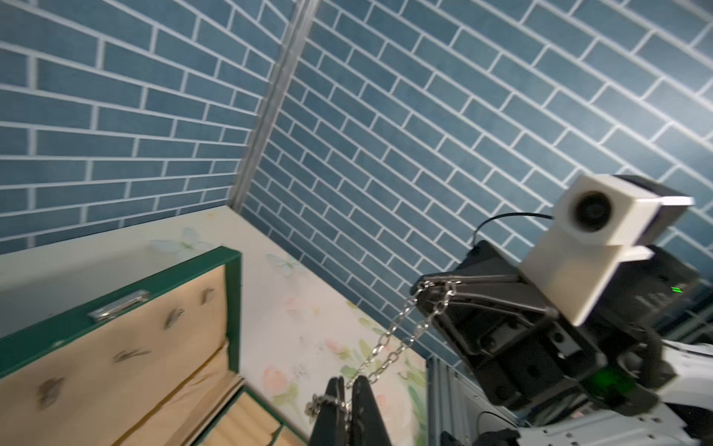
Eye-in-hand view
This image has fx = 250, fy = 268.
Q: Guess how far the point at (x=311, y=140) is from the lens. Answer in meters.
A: Around 0.65 m.
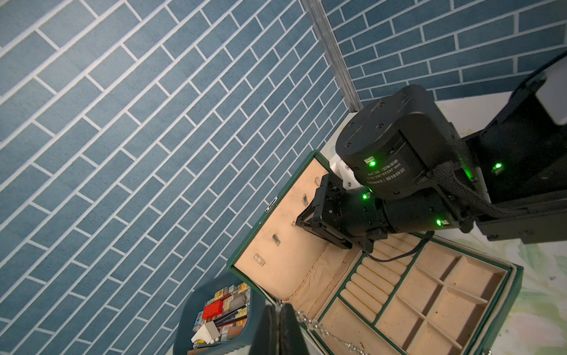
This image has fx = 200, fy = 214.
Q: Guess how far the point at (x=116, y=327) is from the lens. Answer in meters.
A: Around 0.46 m.
